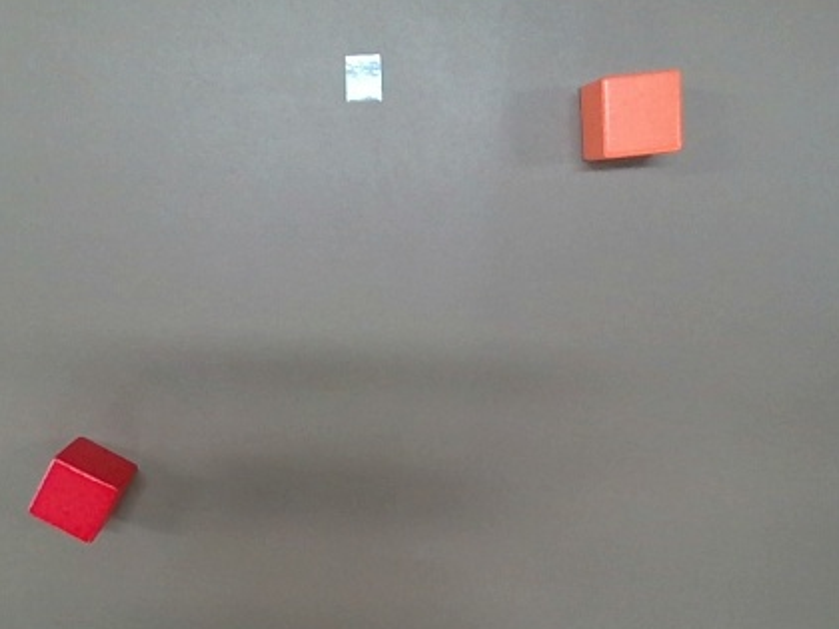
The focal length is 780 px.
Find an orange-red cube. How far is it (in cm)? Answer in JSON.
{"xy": [632, 114], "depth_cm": 48.0}
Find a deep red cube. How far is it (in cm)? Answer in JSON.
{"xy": [82, 490], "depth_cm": 53.8}
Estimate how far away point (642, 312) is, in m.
0.555
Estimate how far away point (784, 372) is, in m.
0.564
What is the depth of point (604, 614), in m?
0.608
